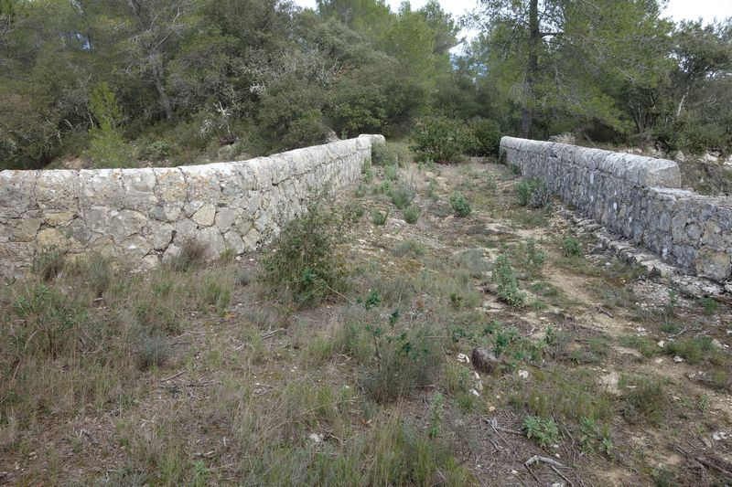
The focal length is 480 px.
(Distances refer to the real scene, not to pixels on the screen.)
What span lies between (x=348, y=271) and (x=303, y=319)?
0.84 meters

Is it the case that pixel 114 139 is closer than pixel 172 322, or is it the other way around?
pixel 172 322

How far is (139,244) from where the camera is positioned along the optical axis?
15.7 ft

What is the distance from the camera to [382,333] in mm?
3367

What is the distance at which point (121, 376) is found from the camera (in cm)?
294

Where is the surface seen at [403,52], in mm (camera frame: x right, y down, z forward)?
(1839, -9489, 23656)

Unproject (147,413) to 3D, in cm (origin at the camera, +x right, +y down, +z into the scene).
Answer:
(-122, 95, 267)

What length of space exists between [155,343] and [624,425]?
3053mm

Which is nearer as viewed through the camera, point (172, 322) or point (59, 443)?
point (59, 443)

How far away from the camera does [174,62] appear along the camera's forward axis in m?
21.7

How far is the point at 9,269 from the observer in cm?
443

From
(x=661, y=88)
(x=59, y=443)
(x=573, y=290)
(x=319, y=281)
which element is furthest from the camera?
(x=661, y=88)

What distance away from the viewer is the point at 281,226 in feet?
17.5

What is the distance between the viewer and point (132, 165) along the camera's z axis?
12633mm

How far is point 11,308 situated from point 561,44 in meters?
19.2

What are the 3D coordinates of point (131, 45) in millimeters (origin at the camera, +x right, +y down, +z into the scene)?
(-10976, -9286, 22297)

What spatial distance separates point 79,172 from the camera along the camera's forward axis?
474 cm

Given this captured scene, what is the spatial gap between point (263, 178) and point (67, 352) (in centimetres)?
325

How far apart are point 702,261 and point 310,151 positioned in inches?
217

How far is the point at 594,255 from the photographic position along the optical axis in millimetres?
6441

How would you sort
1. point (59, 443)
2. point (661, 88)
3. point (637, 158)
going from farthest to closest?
point (661, 88) → point (637, 158) → point (59, 443)

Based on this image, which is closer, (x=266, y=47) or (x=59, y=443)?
(x=59, y=443)

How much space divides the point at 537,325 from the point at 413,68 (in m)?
20.4
